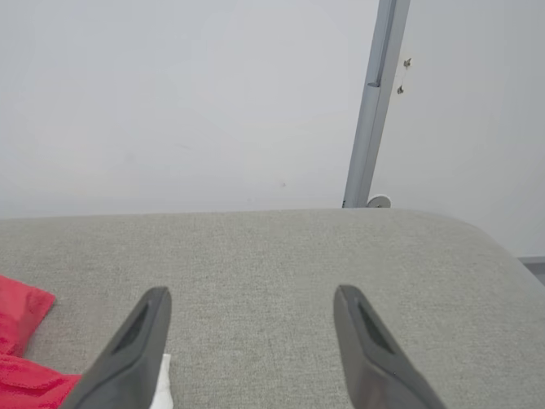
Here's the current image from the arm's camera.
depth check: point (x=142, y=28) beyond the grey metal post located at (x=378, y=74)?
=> no
